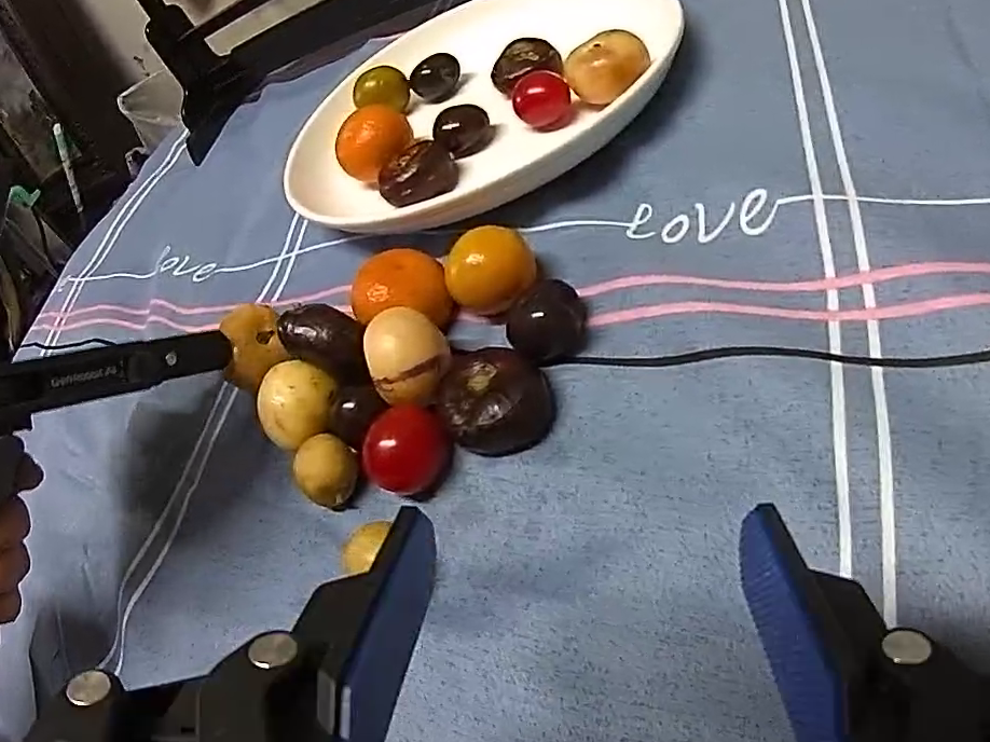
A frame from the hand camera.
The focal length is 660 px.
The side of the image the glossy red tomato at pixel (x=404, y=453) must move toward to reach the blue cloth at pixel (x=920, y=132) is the right.
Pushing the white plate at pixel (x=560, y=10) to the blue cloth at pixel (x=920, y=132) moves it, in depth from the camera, closer
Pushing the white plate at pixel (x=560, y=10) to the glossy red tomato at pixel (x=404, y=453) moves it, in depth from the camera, closer
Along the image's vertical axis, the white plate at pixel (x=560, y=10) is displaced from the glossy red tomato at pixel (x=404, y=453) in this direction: up.
